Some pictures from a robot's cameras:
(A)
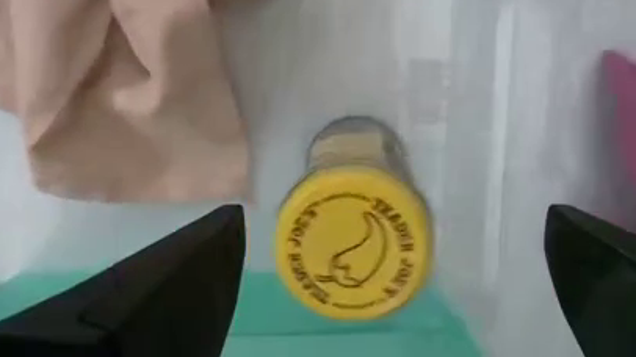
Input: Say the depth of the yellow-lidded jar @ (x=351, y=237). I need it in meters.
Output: 0.149 metres
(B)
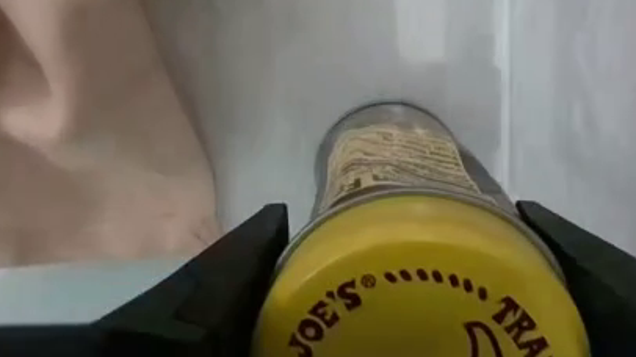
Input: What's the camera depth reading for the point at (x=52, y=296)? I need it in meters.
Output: 0.201 metres
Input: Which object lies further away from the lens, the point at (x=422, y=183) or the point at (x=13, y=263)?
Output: The point at (x=13, y=263)
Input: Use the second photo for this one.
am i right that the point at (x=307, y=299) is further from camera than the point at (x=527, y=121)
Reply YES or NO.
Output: NO
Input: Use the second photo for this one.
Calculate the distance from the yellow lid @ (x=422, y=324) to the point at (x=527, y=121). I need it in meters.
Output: 0.128 metres
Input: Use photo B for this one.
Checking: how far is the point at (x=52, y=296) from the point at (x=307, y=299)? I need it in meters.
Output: 0.170 metres
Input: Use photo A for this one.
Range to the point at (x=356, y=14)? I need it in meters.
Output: 0.235 metres
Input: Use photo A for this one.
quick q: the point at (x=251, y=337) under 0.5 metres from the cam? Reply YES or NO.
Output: YES
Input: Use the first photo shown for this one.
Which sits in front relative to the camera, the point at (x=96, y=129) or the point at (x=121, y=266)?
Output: The point at (x=121, y=266)
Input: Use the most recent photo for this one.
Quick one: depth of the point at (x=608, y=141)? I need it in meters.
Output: 0.171 metres
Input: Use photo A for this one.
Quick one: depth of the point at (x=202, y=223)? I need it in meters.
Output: 0.097 metres
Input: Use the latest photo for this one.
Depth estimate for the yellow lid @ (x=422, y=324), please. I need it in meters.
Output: 0.065 metres
